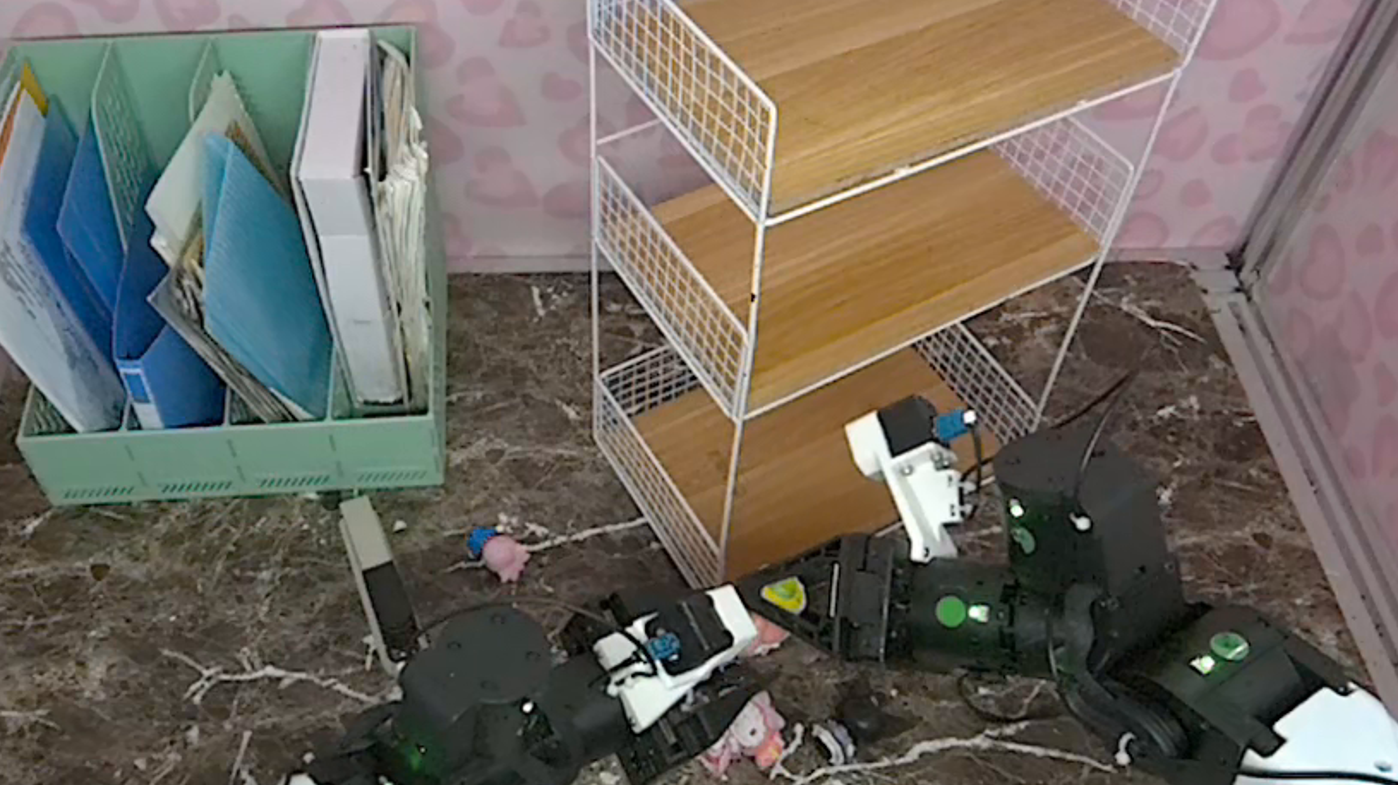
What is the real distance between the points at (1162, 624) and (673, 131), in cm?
36.7
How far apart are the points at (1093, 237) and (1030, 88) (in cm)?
18.8
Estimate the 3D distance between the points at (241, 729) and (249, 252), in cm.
35.1
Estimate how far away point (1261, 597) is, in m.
1.002
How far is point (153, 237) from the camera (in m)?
0.926
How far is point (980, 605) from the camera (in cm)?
64.3
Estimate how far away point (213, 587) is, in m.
1.019
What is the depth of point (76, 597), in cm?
101.6
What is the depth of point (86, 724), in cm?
94.6
